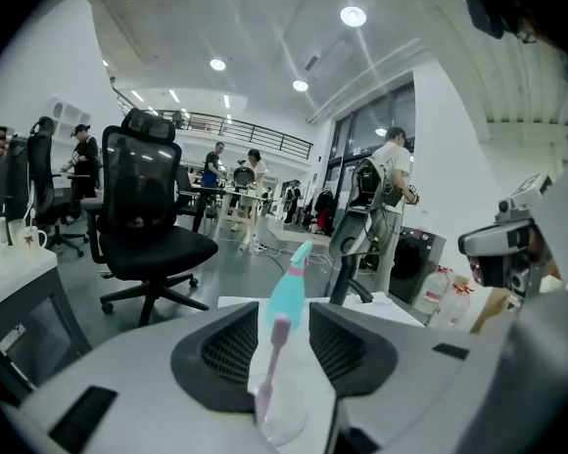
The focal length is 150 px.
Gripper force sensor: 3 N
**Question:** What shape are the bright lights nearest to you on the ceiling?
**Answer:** Round

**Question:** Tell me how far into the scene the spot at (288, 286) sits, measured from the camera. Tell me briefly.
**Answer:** I'd estimate 29 cm.

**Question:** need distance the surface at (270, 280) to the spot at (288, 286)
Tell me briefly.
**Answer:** Around 116 cm, point to point.

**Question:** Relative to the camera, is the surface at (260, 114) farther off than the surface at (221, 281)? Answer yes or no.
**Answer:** yes

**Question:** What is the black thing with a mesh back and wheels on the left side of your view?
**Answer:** An office chair

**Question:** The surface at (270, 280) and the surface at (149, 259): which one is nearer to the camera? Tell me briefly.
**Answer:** It looks like the surface at (149, 259) is nearer.

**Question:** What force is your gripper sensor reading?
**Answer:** My gripper force sensor reads 3 N.

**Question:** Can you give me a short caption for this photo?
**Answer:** People at work in a bright, high-ceilinged workspace

